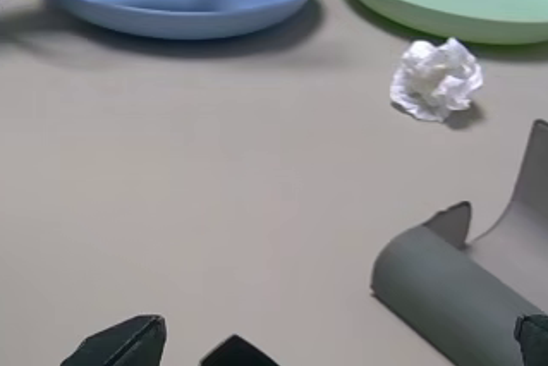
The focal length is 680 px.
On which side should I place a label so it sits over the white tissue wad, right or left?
right
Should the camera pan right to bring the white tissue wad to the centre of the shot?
yes
